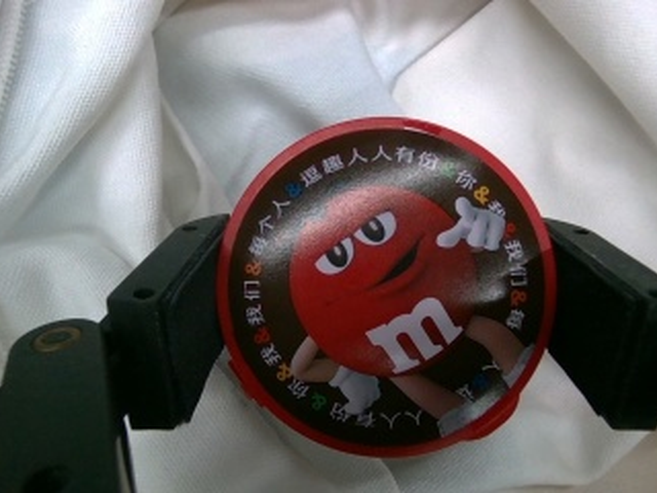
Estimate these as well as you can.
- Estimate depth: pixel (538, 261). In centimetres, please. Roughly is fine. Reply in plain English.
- The depth is 9 centimetres.
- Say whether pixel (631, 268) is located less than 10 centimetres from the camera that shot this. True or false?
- True.
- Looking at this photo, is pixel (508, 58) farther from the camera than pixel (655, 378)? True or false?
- True.
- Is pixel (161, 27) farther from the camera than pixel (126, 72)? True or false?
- True.
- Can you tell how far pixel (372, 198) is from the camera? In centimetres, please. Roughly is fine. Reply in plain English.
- 9 centimetres, roughly.
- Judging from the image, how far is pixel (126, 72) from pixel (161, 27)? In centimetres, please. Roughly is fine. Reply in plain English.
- Roughly 5 centimetres.
